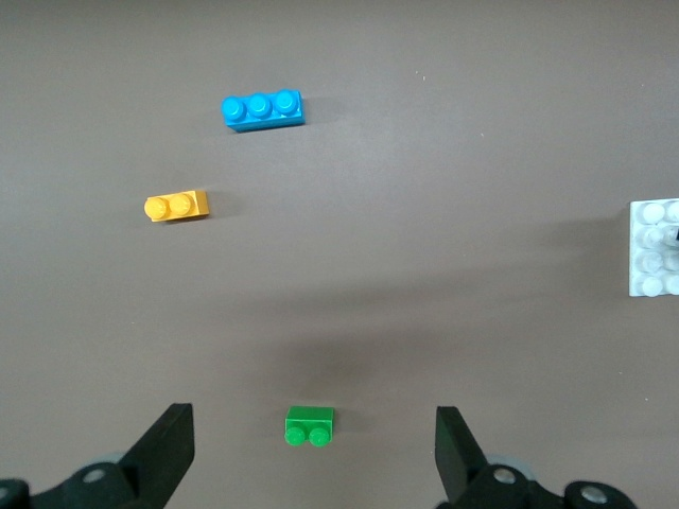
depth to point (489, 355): 56.3 cm
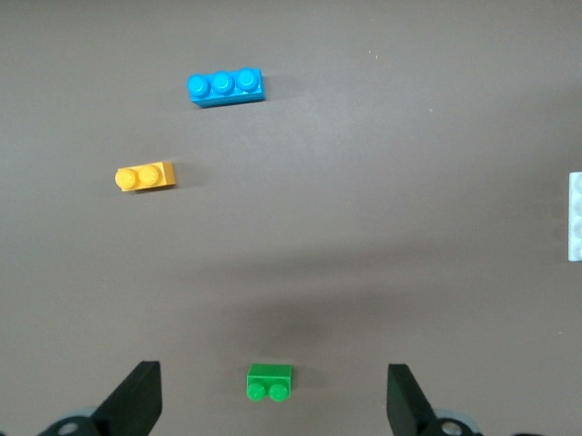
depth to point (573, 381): 55.5 cm
